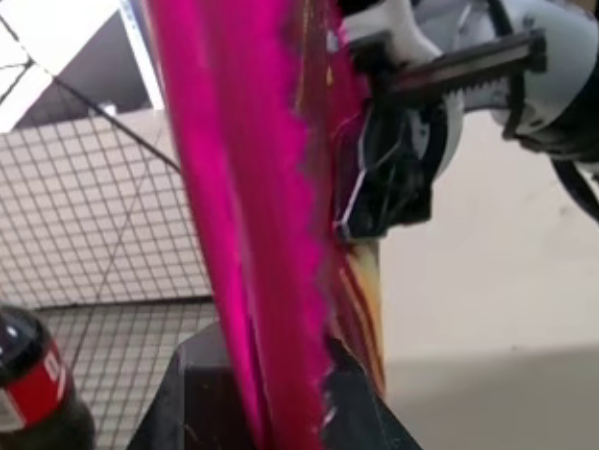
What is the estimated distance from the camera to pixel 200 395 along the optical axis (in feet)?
0.236

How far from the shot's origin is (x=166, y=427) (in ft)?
0.224

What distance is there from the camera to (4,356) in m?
0.369

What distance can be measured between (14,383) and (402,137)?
242 mm

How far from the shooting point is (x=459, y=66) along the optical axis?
0.228 metres

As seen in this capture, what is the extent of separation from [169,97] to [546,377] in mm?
423

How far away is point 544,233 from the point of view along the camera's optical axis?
0.551 metres

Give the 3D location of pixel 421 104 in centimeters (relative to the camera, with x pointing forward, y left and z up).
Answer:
(24.1, -3.6, 3.6)

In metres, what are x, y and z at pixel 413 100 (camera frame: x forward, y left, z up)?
(0.237, -0.033, 0.036)

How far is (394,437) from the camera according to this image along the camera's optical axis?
7.1 cm

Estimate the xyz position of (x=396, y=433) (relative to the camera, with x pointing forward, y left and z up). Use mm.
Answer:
(72, -9, -20)

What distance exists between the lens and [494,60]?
0.224 meters

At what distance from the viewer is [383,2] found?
0.793ft

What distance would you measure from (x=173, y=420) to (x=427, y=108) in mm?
206

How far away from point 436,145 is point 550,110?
10.2 cm

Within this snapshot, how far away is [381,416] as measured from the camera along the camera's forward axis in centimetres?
7.3
